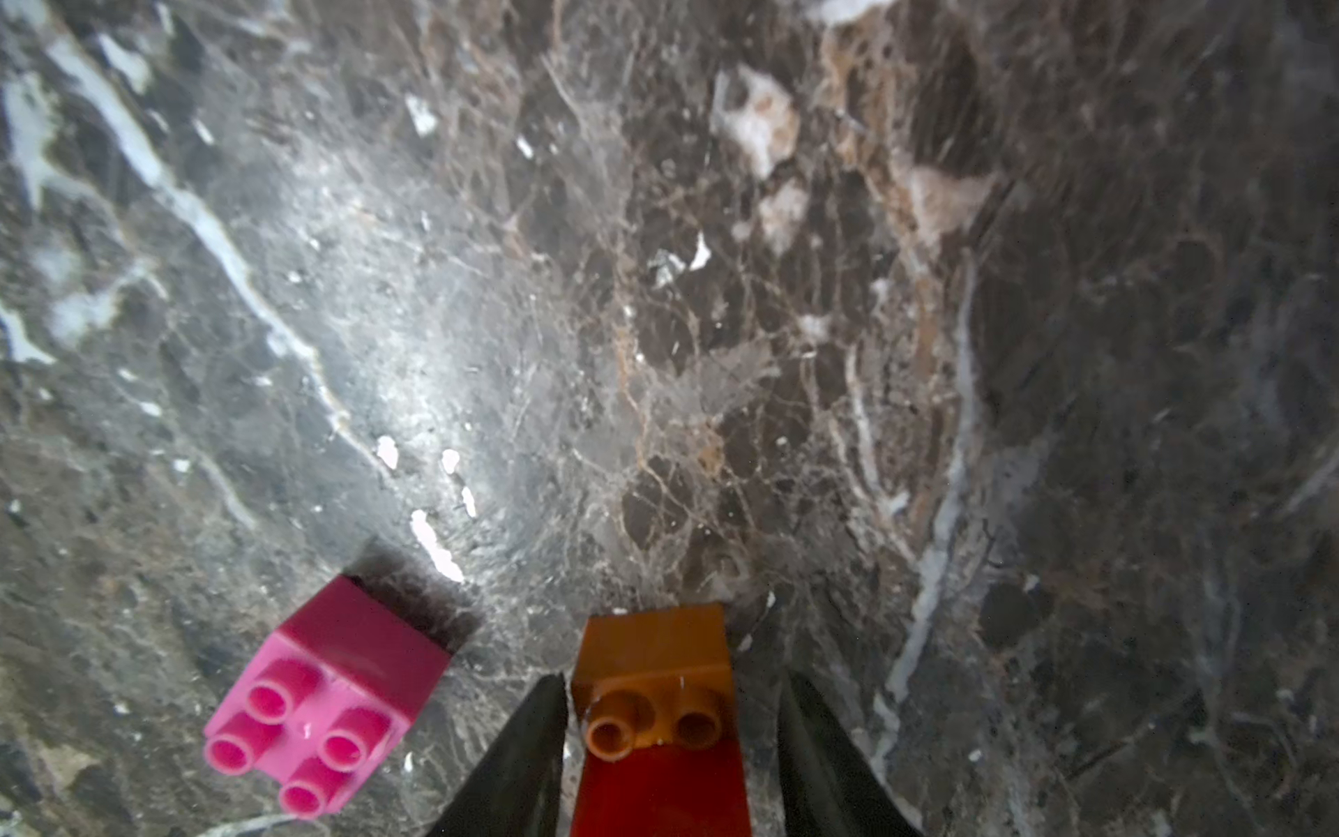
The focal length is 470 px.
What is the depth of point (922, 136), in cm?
8.2
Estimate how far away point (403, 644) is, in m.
0.106
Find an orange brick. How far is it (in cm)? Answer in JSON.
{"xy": [653, 653], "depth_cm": 9.5}
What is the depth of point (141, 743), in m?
0.123
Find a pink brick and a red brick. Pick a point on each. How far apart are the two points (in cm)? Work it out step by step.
Pink brick: at (326, 702), depth ~ 9.3 cm
Red brick: at (659, 789), depth ~ 8.6 cm
Offset across the image ~ 6.7 cm
Depth offset = 9.3 - 8.6 = 0.7 cm
Distance = sqrt(offset across the image**2 + depth offset**2) = sqrt(6.7**2 + 0.7**2) = 6.7 cm
